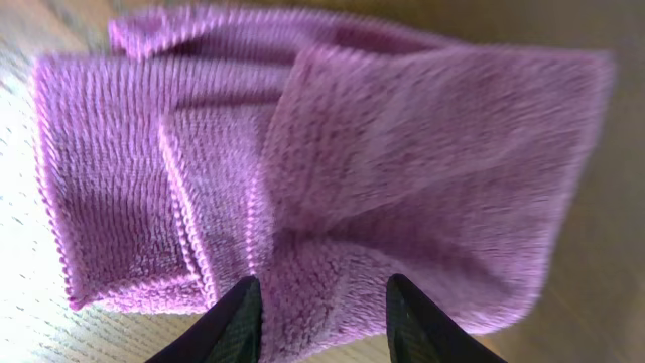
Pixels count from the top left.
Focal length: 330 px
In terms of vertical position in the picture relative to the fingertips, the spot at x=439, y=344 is further down.
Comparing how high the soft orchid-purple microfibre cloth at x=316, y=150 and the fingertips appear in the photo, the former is higher.
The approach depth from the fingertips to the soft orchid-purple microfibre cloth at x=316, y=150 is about 0.039 m.
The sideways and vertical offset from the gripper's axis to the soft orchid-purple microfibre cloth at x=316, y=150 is 0.001 m left and 0.032 m up.
